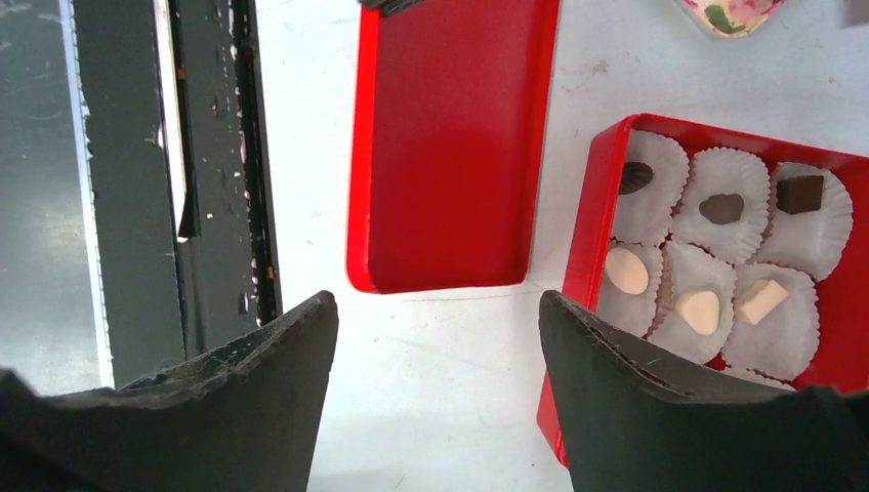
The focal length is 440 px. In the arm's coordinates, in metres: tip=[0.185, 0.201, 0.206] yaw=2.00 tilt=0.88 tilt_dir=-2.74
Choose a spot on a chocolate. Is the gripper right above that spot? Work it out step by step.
Chocolate: pixel (797, 190)
Where the gripper would land: (432, 268)
Offset right in the picture ≈ 0.280 m
Offset up in the picture ≈ 0.058 m
Picture right, in the arm's axes = (cos(yaw), sin(yaw)) = (cos(2.00), sin(2.00)) = (-0.416, 0.909)
Picture up, in the arm's axes = (-sin(yaw), cos(yaw)) = (-0.909, -0.416)
Move = offset right · picture right + offset up · picture up = 0.280 · (-0.416, 0.909) + 0.058 · (-0.909, -0.416) = (-0.169, 0.230) m
Target = tip + move = (0.185, 0.201) + (-0.169, 0.230) = (0.016, 0.431) m
Distance to move = √((-0.169)² + 0.230²) = 0.285 m
Lined up (within 0.02 m)? 0.285 ≥ 0.02, so no
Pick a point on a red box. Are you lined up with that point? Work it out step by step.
Red box: pixel (837, 369)
Where the gripper would land: (432, 268)
Offset right in the picture ≈ 0.301 m
Offset up in the picture ≈ -0.078 m
Picture right, in the arm's axes = (cos(yaw), sin(yaw)) = (cos(2.00), sin(2.00)) = (-0.416, 0.909)
Picture up, in the arm's axes = (-sin(yaw), cos(yaw)) = (-0.909, -0.416)
Move = offset right · picture right + offset up · picture up = 0.301 · (-0.416, 0.909) + (-0.078) · (-0.909, -0.416) = (-0.054, 0.306) m
Target = tip + move = (0.185, 0.201) + (-0.054, 0.306) = (0.131, 0.507) m
Distance to move = √((-0.054)² + 0.306²) = 0.311 m
Lined up (within 0.02 m)? 0.311 ≥ 0.02, so no
